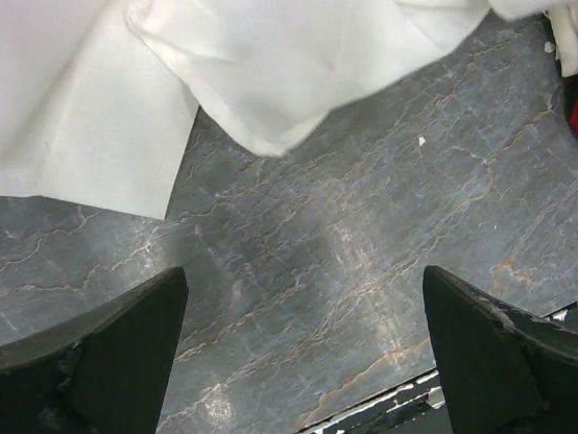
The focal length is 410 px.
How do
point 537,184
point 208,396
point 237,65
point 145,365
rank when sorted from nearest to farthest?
point 145,365 < point 237,65 < point 208,396 < point 537,184

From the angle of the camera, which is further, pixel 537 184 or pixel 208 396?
pixel 537 184

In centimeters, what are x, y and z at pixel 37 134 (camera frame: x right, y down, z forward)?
(-11.7, -3.8, 19.3)

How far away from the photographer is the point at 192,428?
20.9cm

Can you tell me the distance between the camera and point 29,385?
6.7cm

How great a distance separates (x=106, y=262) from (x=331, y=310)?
11.6cm

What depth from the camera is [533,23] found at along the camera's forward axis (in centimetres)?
22.8

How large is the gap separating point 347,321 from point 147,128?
14.3 cm

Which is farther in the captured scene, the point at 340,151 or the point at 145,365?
the point at 340,151

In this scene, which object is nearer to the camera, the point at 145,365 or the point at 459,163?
the point at 145,365

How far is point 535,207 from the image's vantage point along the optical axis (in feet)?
0.759

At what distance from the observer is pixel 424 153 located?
22.1 cm

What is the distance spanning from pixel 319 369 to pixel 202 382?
2.41 inches

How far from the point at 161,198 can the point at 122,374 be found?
0.382 ft

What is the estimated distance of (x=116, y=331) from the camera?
0.097 meters

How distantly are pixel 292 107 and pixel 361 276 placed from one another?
95 mm

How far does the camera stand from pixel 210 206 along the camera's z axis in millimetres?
207

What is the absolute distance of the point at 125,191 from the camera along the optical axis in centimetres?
20.2

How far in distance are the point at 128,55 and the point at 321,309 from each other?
0.158 metres

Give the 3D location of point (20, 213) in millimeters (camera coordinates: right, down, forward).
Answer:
(-126, -2, 196)

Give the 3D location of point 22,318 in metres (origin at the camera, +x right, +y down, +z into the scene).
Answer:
(-0.127, 0.048, 0.197)

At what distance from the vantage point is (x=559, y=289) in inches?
9.25

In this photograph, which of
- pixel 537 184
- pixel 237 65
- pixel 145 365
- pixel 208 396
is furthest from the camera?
pixel 537 184
